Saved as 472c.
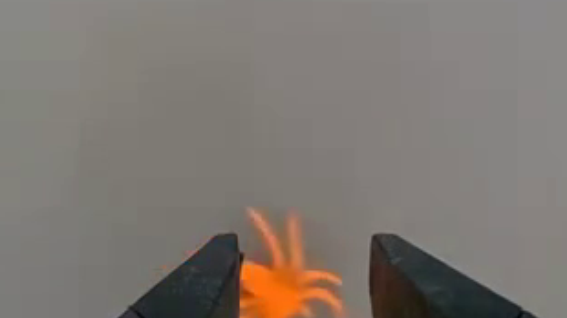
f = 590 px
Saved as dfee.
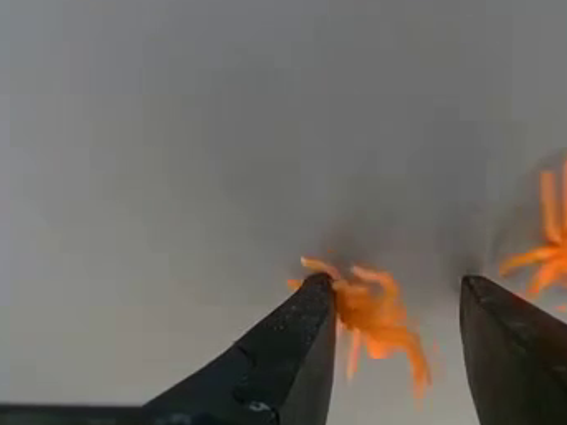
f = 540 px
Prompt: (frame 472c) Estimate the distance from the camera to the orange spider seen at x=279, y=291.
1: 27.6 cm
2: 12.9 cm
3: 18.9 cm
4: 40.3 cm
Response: 2

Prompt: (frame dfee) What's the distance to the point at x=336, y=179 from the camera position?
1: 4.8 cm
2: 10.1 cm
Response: 2

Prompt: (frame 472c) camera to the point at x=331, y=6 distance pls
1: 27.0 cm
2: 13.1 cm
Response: 2

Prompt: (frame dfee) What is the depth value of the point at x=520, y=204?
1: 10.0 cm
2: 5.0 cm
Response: 1

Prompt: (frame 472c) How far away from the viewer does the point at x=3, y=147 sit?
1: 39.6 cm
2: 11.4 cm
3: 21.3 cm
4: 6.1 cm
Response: 2

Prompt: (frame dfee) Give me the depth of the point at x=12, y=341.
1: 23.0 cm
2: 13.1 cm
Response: 2

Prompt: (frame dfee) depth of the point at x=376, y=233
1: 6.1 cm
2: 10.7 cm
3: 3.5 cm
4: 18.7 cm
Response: 2

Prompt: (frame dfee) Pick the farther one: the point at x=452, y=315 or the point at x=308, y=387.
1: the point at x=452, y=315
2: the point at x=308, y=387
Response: 1

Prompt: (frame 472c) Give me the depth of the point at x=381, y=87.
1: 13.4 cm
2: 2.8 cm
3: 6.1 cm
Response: 1

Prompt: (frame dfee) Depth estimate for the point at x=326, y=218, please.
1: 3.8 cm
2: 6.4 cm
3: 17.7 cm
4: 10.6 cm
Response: 4

